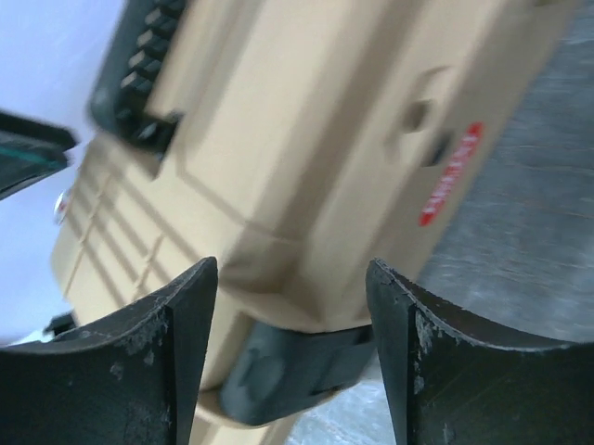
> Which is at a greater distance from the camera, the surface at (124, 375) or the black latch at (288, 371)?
the black latch at (288, 371)
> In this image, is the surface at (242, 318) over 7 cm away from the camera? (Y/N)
Y
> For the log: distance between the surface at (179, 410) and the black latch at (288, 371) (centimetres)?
approximately 6.3 cm
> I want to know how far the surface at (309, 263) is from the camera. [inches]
approximately 6.5 in
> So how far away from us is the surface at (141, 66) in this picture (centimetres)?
approximately 24.3 cm
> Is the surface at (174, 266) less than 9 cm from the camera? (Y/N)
N
